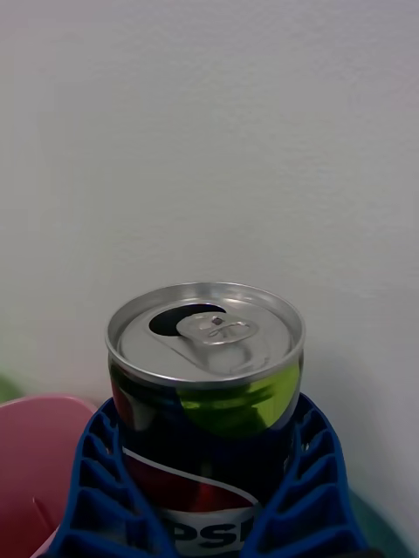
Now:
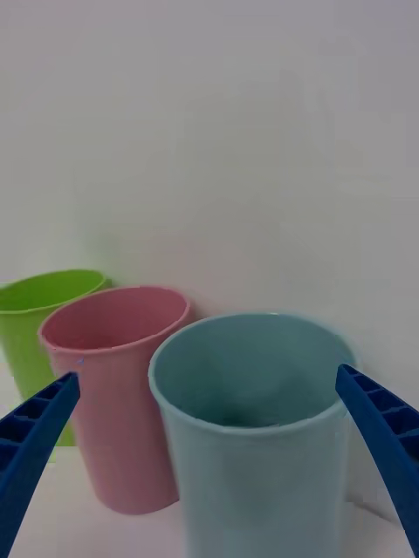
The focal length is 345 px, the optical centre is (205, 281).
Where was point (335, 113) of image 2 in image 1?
[315, 100]
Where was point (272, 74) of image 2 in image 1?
[181, 36]
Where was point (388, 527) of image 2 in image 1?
out of view
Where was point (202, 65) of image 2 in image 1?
[51, 35]
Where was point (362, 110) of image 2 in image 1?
[371, 87]
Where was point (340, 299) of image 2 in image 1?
[355, 420]
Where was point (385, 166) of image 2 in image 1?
out of view
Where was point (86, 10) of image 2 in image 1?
out of view
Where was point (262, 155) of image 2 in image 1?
[185, 189]
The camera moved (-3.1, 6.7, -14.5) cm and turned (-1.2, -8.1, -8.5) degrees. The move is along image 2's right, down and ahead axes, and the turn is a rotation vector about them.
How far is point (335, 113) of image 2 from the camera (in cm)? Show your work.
Match in image 1: (315, 100)
Lens distortion: small
Corrected for the turn = (315, 100) rotated by (1.2, 8.1, 8.5) degrees = (402, 102)
Shift in x = 402 - 335 = 67 px
Pixels from centre = 402 - 205 = 197 px
Depth = (focal length * move right - pixels from centre * move ahead) / shift = (345 * (-3.1) - 197 * (-14.5)) / 67 = (-1069.5 - (-2856.5)) / 67 = 1787 / 67 = 26.7 cm
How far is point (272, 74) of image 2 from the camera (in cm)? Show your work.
Match in image 1: (181, 36)
Lens distortion: too large to triangulate
Depth ~ 29.1 cm
